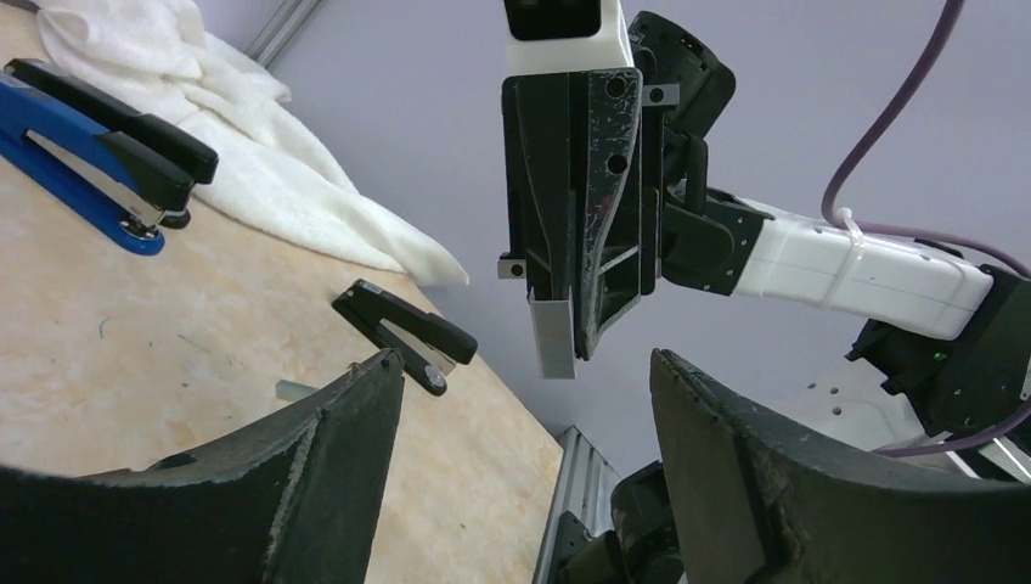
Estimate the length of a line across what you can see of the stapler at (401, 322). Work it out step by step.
Real size: about 13.6 cm
Edges: (354, 283), (454, 367)
Size in the image = sqrt((454 - 354)^2 + (367 - 283)^2) = 131 px
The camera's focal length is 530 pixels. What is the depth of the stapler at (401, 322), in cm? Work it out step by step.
Distance = focal length * real size / size in the image = 530 * 13.6 / 131 = 55.0 cm
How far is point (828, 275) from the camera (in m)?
0.35
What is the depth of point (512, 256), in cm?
26.2
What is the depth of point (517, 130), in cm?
23.3
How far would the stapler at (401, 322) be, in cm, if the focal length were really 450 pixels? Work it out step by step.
Distance = focal length * real size / size in the image = 450 * 13.6 / 131 = 46.7 cm
